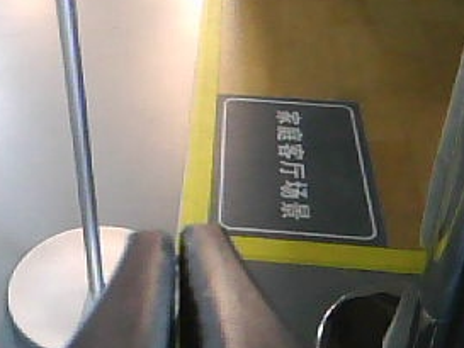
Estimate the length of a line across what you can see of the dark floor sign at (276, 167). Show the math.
True span: about 28.9 cm
Endpoints: (216, 164), (372, 174)
Apparent span = sqrt((372 - 216)^2 + (174 - 164)^2) = 156 px
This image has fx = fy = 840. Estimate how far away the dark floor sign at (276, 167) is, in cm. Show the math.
Depth = focal length * true span / apparent span = 840 * 28.9 / 156 = 155.6 cm
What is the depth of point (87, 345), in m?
0.086
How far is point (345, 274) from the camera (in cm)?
135.0
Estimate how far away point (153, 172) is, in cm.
156.0
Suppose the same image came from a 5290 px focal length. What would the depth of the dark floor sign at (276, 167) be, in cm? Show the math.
Depth = focal length * true span / apparent span = 5290 * 28.9 / 156 = 980.0 cm
